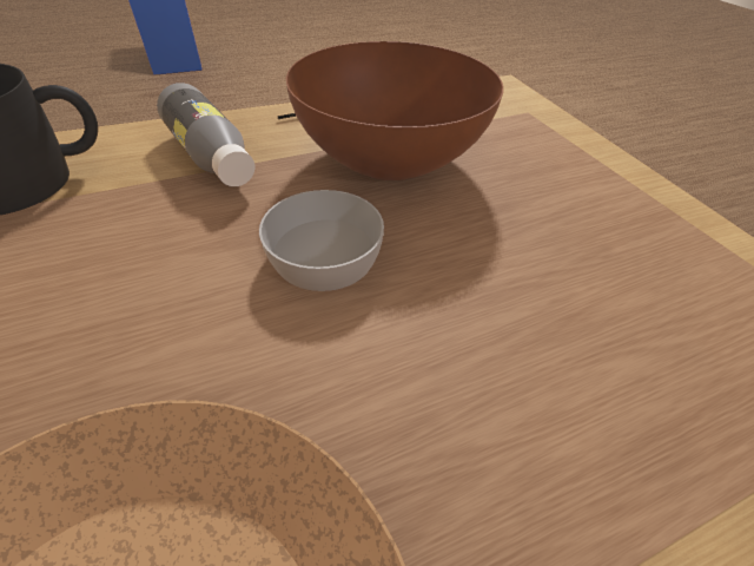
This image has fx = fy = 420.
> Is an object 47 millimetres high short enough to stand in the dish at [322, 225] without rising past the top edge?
No
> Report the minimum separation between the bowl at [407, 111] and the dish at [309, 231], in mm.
27
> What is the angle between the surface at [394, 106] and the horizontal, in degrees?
45
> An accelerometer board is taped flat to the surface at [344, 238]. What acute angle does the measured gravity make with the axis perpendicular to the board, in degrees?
0
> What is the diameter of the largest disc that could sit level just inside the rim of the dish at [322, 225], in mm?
80
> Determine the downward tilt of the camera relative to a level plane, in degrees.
46
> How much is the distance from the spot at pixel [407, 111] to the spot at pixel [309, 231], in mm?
188
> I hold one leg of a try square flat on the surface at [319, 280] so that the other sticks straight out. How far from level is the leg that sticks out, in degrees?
12
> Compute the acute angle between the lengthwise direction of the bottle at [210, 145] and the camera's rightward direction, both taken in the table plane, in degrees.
54
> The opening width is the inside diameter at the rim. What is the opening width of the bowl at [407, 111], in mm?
172
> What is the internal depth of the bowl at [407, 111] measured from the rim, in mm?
70
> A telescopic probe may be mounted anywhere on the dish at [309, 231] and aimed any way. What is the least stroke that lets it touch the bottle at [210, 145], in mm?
61
